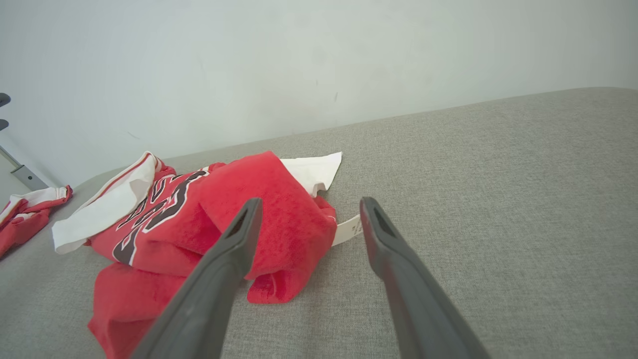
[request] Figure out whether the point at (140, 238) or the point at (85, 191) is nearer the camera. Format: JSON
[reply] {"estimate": "point at (140, 238)"}
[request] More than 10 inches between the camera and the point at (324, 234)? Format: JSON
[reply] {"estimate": false}
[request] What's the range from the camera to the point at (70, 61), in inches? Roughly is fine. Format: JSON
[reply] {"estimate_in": 21}
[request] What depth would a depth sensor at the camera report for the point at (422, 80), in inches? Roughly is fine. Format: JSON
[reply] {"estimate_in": 18}
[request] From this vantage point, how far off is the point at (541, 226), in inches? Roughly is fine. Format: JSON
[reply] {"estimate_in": 6}
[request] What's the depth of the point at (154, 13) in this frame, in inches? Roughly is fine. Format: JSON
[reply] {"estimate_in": 18}
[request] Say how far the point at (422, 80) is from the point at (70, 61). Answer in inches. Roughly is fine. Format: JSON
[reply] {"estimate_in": 31}
